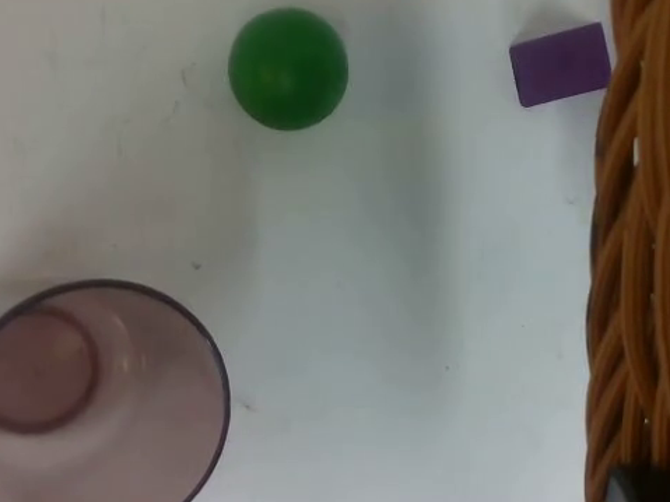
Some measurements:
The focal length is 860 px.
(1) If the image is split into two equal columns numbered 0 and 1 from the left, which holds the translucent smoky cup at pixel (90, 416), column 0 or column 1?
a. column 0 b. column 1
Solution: a
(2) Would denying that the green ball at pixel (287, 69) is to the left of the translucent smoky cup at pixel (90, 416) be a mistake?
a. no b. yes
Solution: a
